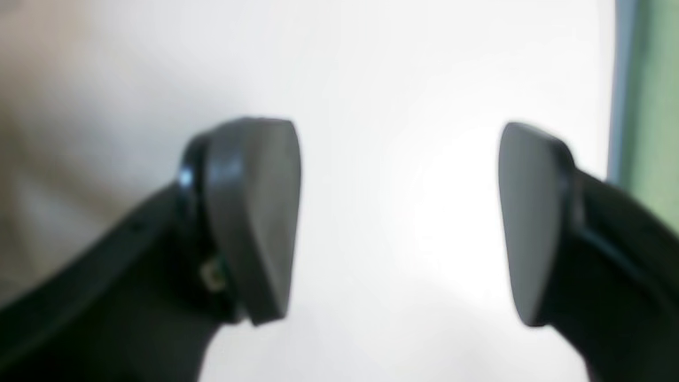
Which lies at the greater depth: the surface at (150,363) or the surface at (631,108)?
=> the surface at (631,108)
The surface at (649,374) — depth? Roughly is fine.
=> around 6 cm
Range to the surface at (590,352)? Roughly is fine.
=> around 8 cm
Find the distance between the surface at (649,113) and the camera. Roughly is fine.
=> around 22 cm
Camera-to-surface at (628,67) range? Roughly is fine.
=> around 22 cm
